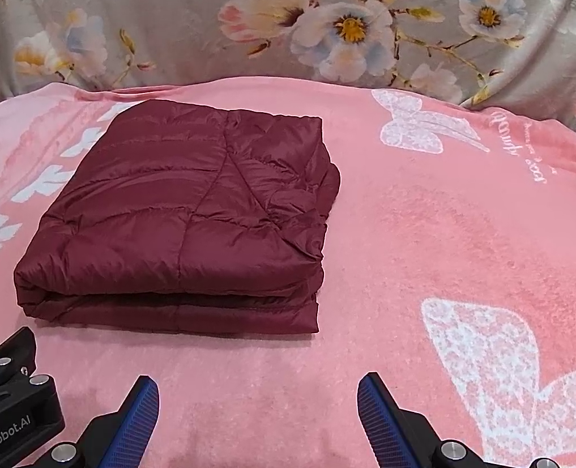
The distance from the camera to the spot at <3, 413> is 2.6 in.
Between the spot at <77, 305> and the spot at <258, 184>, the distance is 6.8 in.
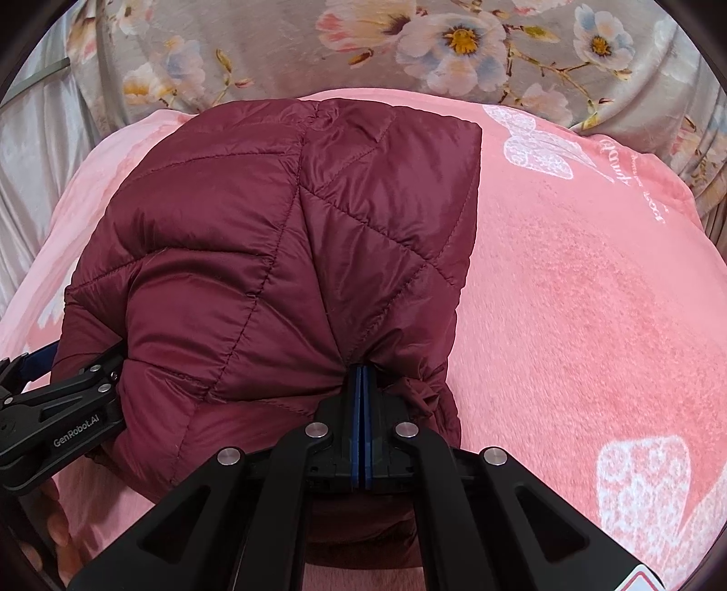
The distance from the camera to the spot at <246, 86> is 17.2 in.
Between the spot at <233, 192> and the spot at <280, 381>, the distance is 3.1 in.
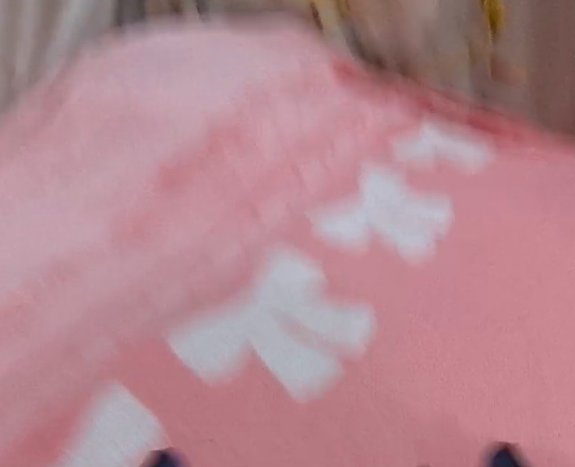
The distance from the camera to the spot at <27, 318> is 10.9 in.
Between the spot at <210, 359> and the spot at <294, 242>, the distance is 4.7 in.
